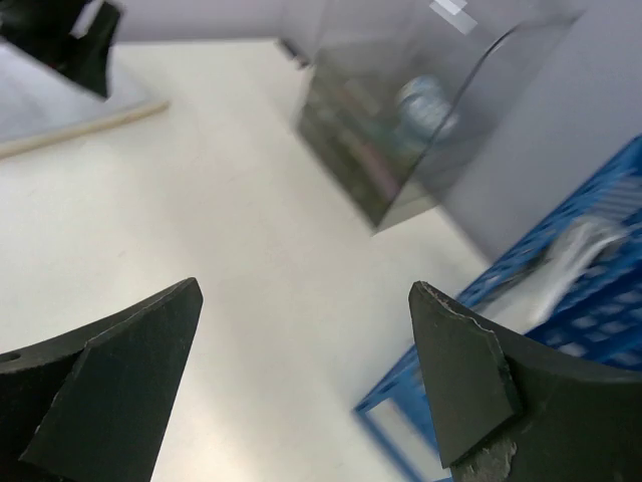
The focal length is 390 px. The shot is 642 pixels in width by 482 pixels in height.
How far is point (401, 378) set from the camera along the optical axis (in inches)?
13.66

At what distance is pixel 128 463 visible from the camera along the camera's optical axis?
0.096 m

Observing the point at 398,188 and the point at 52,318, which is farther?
the point at 398,188

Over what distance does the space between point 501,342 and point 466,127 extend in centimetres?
47.9

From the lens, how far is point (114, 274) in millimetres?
448

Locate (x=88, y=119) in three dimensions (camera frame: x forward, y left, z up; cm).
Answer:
(57.6, 34.5, 18.8)

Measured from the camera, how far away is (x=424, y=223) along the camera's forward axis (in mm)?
651

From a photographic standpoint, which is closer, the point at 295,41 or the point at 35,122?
the point at 35,122

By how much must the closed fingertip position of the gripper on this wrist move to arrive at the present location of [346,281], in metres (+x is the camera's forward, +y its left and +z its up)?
(0.388, -0.041, -0.031)

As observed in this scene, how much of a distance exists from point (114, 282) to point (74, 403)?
16.29 inches

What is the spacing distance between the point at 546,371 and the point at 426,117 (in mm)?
476

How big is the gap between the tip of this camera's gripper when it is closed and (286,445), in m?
0.309

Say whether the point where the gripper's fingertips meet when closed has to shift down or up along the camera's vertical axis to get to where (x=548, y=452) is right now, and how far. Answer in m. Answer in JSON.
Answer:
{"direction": "down", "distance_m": 0.018}

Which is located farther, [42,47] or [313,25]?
[313,25]

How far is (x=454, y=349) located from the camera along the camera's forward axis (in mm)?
103

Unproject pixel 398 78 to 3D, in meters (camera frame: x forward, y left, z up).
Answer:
(0.574, -0.114, 0.246)

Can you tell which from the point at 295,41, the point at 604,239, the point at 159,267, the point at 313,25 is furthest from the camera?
the point at 295,41

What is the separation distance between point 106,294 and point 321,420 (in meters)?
0.273

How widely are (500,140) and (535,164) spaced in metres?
0.062

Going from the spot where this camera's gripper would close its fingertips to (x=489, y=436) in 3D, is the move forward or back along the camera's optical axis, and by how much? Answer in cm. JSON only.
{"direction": "back", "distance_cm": 6.7}

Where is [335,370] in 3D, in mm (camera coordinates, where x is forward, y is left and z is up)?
(458, -17, -143)

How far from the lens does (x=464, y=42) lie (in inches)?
21.04

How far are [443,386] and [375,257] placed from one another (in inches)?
18.41

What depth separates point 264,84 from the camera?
0.760m

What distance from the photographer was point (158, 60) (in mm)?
712

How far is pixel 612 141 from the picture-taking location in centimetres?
46.2

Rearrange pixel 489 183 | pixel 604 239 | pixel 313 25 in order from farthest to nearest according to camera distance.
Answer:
pixel 313 25, pixel 489 183, pixel 604 239
